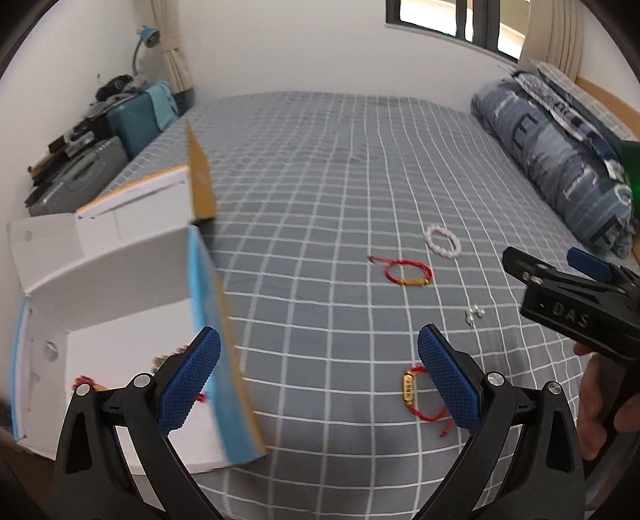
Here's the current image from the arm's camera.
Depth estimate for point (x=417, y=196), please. About 19.6 inches
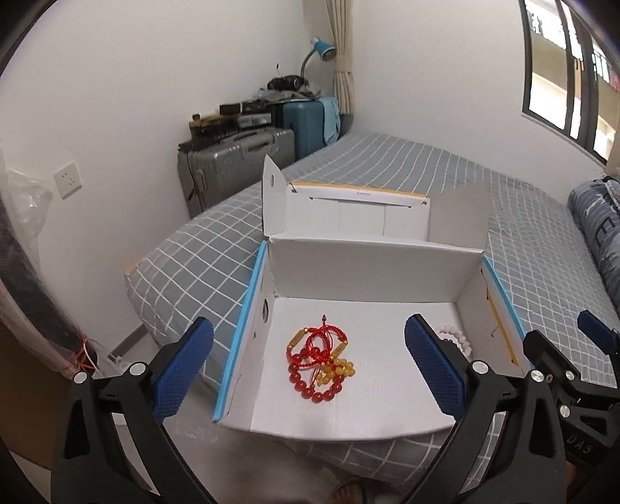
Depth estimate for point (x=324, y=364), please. About 11.5 inches
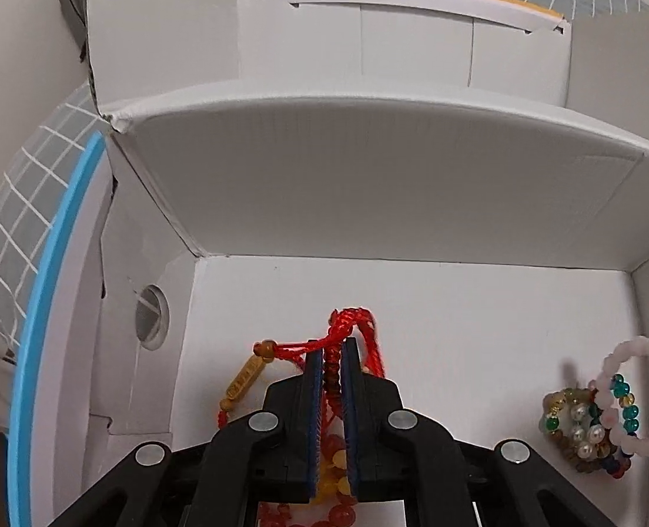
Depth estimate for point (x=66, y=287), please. About 4.0 inches
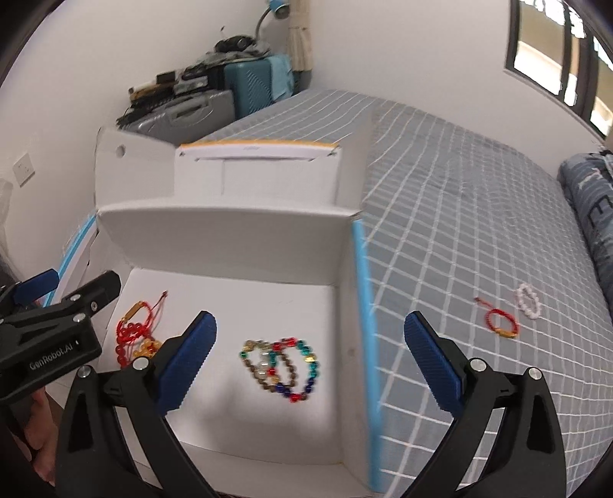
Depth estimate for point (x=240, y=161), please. About 16.6 inches
